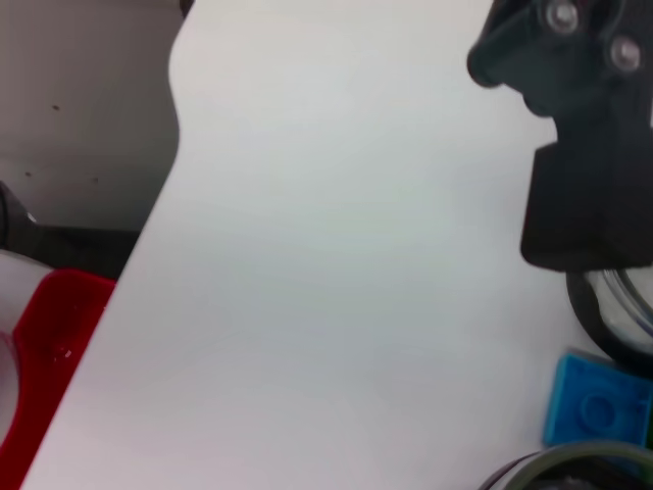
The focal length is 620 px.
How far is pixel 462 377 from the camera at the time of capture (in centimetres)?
23.3

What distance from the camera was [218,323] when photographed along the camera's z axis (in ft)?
0.789

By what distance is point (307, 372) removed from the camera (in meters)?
0.233

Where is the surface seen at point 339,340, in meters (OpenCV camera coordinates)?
(0.003, 0.036, 0.238)

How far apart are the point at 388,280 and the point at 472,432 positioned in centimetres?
6.5

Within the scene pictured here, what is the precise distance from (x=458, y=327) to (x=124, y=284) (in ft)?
0.436

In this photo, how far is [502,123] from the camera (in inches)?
11.08

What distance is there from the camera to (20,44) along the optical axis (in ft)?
2.042

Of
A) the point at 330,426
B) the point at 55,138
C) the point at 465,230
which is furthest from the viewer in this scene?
the point at 55,138

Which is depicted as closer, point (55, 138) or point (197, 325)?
point (197, 325)

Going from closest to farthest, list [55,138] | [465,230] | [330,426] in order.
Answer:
[330,426] → [465,230] → [55,138]

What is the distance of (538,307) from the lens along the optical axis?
0.245 m

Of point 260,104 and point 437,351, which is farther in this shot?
point 260,104

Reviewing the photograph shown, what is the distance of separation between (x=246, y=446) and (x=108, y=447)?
0.159 feet

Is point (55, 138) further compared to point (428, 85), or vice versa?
point (55, 138)

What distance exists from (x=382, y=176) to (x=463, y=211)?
0.038m

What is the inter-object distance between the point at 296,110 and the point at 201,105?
0.043 meters

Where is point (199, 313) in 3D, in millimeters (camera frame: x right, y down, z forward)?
(-52, 26, 242)

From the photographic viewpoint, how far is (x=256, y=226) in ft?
0.848

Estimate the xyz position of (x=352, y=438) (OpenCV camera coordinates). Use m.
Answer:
(0.007, 0.068, 0.223)

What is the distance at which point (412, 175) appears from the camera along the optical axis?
0.270 metres

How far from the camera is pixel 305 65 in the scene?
29.4cm
